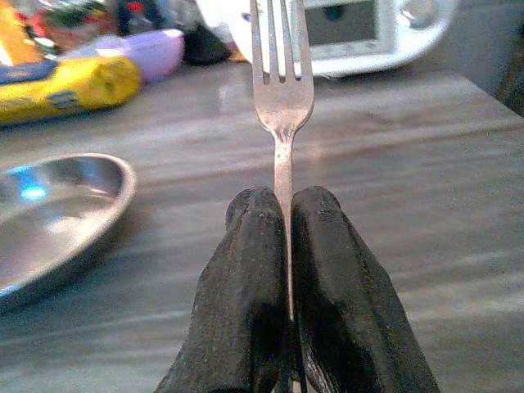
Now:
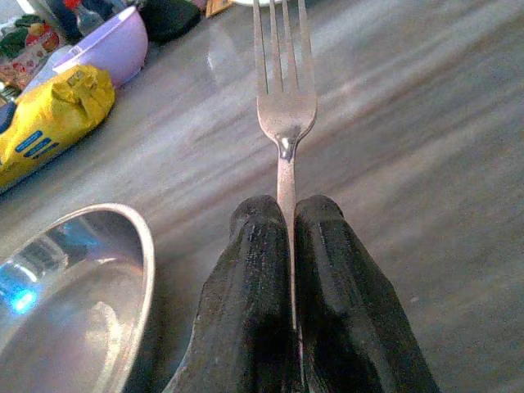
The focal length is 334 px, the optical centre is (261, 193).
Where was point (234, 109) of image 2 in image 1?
[220, 132]
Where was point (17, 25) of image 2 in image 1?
[86, 7]
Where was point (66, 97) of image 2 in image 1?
[104, 76]
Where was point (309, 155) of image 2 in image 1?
[249, 174]
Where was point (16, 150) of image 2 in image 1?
[47, 97]
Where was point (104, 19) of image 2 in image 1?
[153, 28]
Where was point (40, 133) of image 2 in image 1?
[71, 93]
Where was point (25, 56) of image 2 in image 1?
[81, 31]
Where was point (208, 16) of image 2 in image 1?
[233, 61]
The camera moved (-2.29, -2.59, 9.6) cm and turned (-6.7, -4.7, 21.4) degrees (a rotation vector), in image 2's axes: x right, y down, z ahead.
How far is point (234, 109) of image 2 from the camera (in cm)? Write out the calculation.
Match in image 1: (220, 132)
Lens distortion: small
With the camera's turn undone = (220, 132) rotated by (6.7, 4.7, -21.4) degrees = (219, 107)
Shift in x = 219 - 234 = -15 px
Pixels from centre = 219 - 261 = -42 px
Depth = (focal length * move right - pixels from centre * move ahead) / shift = (334 * (-2.29) - (-42) * 9.6) / (-15) = (-764.86 - (-403.2)) / (-15) = -361.66 / (-15) = 24.1 cm
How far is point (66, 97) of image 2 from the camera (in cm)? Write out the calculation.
Match in image 1: (104, 76)
Lens distortion: small
With the camera's turn undone = (104, 76) rotated by (6.7, 4.7, -21.4) degrees = (92, 98)
Shift in x = 92 - 66 = 26 px
Pixels from centre = 92 - 261 = -169 px
Depth = (focal length * move right - pixels from centre * move ahead) / shift = (334 * (-2.29) - (-169) * 9.6) / 26 = (-764.86 - (-1622.4)) / 26 = 857.54 / 26 = 33.0 cm
